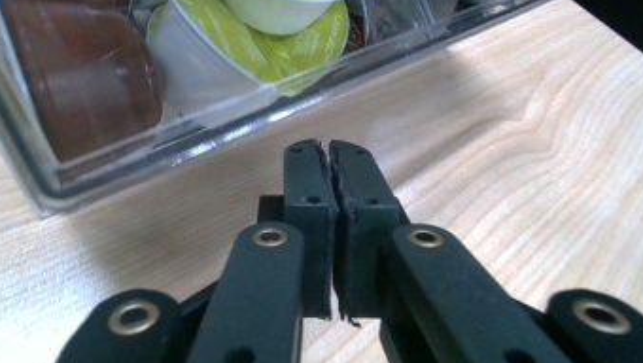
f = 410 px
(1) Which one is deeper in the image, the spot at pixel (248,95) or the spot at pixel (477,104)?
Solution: The farther one is the spot at pixel (477,104).
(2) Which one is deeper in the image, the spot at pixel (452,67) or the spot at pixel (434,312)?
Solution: The farther one is the spot at pixel (452,67).
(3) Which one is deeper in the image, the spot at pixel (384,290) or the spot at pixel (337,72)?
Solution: The farther one is the spot at pixel (337,72).
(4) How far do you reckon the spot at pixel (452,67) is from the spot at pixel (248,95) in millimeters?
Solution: Straight line: 202 mm.
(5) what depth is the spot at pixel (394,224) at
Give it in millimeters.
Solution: Somewhere near 86 mm.
